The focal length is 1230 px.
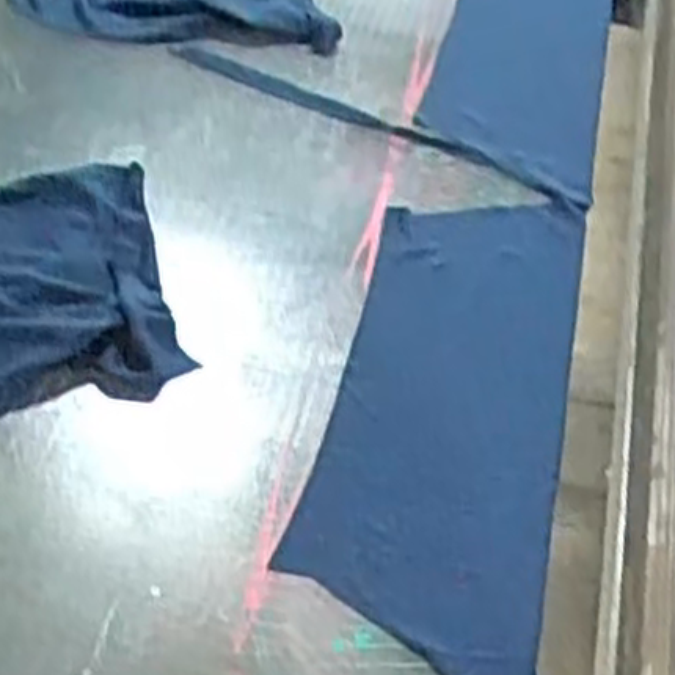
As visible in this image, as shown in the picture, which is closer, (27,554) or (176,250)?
(27,554)

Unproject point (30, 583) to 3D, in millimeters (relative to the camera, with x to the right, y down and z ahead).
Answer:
(-166, 132, 655)

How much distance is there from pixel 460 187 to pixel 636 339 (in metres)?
0.181

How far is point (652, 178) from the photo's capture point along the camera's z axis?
3.238ft

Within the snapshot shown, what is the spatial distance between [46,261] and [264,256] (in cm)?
14.9

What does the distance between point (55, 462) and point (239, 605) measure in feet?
0.467

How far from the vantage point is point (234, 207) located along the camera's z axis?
887 millimetres

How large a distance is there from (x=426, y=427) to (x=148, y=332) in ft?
0.610

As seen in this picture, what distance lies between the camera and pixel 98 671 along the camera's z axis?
2.033ft

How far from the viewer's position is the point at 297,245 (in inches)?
34.40

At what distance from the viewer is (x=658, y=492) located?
2.454ft

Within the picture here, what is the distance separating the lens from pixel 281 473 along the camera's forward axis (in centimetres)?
72.3

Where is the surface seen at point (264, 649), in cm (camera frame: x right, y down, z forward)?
(-3.8, 16.4, 63.8)

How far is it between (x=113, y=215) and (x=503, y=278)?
279 millimetres

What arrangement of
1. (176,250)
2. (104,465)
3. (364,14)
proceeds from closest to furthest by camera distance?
1. (104,465)
2. (176,250)
3. (364,14)

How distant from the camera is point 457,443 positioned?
2.542 feet

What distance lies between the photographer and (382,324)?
830 mm

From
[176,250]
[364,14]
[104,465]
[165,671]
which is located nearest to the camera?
[165,671]

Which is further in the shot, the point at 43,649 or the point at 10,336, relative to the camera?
the point at 10,336

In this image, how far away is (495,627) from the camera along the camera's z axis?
66.8 cm

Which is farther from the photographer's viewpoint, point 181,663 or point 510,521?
point 510,521

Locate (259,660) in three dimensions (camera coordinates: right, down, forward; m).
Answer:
(-0.041, 0.168, 0.634)

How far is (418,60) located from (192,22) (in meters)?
0.188
